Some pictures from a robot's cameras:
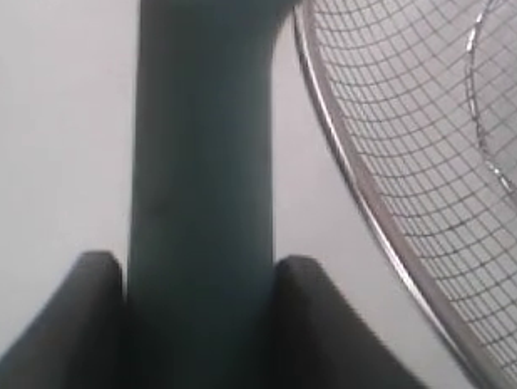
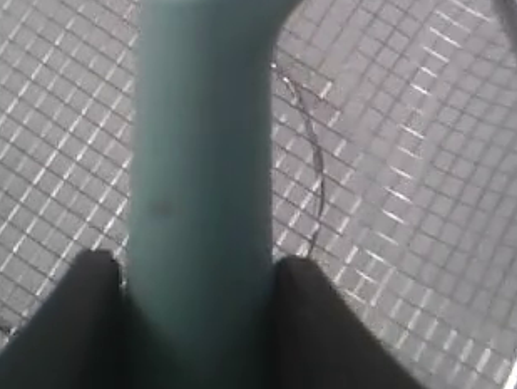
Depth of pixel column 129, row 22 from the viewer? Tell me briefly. It's about 24.7 centimetres away.
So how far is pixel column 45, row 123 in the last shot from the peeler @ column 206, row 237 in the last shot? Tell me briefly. Straight line: 15.5 centimetres.
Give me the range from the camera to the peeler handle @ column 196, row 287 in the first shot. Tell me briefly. Close to 10.1 centimetres.
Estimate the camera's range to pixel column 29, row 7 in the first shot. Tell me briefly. Approximately 34.3 centimetres.
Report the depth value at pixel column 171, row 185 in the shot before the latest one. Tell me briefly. Depth: 10.3 centimetres.
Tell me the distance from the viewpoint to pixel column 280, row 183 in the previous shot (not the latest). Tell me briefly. 29.1 centimetres.
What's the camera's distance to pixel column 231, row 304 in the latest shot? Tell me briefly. 10.3 centimetres or so.
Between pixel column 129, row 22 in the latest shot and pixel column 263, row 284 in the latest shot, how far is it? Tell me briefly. Somewhere around 15.9 centimetres.
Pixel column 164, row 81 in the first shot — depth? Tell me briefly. About 10.4 centimetres.
